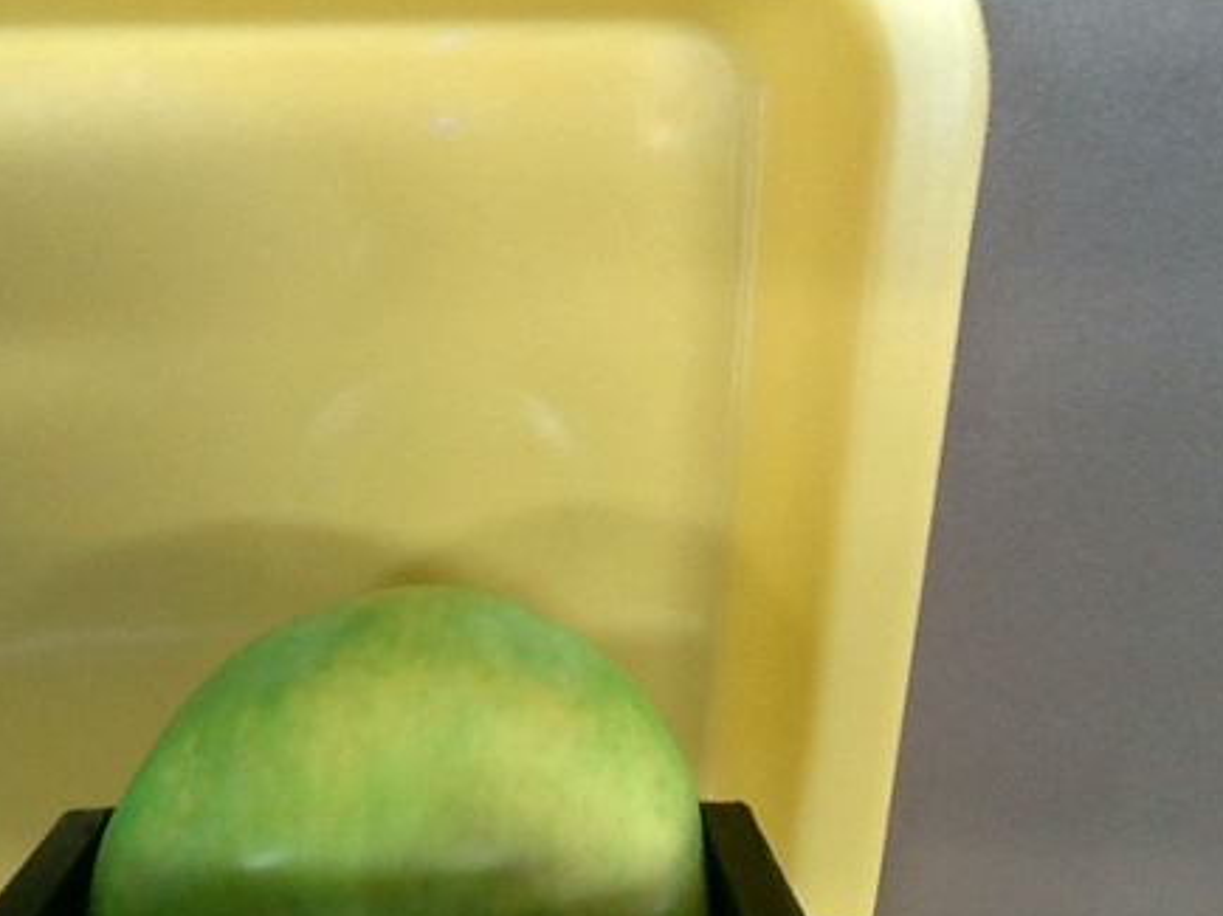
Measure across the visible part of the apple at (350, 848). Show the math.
True size ≈ 7.0 cm
Edge pixels: (102, 848), (700, 848)
Size in pixels = 700 - 102 = 598 px
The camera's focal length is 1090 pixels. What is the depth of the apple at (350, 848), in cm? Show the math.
Depth = focal length * true size / size in pixels = 1090 * 7.0 / 598 = 12.8 cm
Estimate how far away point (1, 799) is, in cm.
20.7
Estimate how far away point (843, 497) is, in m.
0.155
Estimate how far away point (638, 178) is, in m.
0.167
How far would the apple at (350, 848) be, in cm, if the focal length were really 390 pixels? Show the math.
Depth = focal length * true size / size in pixels = 390 * 7.0 / 598 = 4.6 cm
